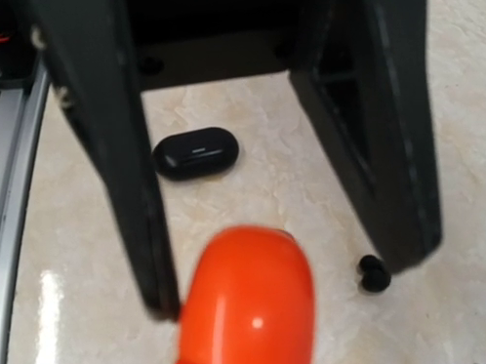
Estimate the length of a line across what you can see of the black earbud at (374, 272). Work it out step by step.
Actual span: about 2.6 cm
Edge pixels: (372, 255), (377, 293)
Span in pixels = sqrt((377 - 372)^2 + (293 - 255)^2) = 38 px
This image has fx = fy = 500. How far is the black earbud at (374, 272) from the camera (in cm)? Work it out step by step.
Depth = focal length * actual span / span in pixels = 500 * 2.6 / 38 = 34.2 cm
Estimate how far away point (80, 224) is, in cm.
34.9
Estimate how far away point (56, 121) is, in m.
0.415
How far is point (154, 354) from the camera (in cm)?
29.0
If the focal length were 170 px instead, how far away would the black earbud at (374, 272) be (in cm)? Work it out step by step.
Depth = focal length * actual span / span in pixels = 170 * 2.6 / 38 = 11.6 cm
